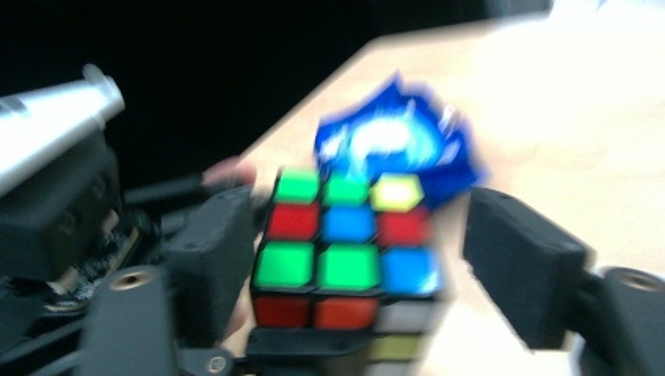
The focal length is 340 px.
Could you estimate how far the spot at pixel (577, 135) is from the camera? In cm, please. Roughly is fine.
27 cm.
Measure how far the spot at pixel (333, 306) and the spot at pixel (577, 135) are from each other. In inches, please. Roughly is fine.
About 10 in.
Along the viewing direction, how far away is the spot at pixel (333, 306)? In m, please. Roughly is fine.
Its depth is about 0.10 m.
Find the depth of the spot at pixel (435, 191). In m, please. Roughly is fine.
Depth: 0.25 m.
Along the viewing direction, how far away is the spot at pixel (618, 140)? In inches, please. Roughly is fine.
That's 10 in.
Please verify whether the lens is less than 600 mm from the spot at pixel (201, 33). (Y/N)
N.
